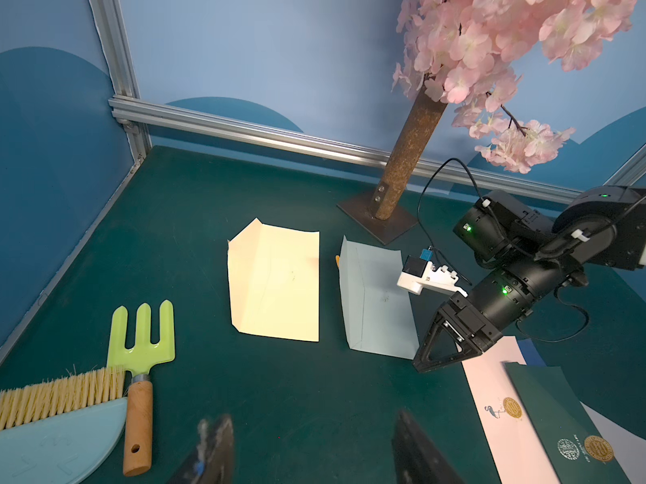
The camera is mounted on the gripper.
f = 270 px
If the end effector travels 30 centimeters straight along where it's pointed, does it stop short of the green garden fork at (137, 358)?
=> no
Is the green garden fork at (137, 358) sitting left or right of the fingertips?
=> left
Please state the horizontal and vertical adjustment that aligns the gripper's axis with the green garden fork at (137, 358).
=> 20.6 centimeters left, then 14.8 centimeters down
